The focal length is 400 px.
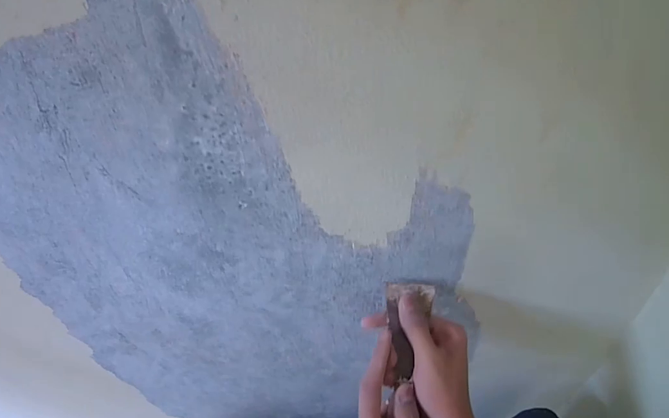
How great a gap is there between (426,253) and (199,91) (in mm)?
241

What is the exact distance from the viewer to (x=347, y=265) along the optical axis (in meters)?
0.36

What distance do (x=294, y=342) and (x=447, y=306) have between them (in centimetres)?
17.8

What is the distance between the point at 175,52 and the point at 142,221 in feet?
0.50

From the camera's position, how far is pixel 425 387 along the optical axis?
319mm

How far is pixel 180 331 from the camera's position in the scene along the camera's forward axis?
0.41 meters

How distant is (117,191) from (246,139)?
11.9 centimetres

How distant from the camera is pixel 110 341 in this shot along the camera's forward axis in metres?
0.42

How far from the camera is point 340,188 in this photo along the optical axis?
12.08 inches

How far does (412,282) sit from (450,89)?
194 mm

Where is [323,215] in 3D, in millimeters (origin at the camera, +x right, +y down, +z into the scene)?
(-9, 5, 322)

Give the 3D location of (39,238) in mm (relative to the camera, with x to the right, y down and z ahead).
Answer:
(-286, 24, 307)

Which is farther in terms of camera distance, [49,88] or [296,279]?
[296,279]

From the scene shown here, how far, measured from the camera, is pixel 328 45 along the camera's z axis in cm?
23.5

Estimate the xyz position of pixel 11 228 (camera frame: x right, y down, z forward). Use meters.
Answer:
(-0.319, 0.014, 0.297)

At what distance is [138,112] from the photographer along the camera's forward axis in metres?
0.25

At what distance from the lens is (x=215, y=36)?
22.4cm

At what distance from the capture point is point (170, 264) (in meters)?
0.34

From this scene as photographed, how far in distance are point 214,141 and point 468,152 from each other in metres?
0.19
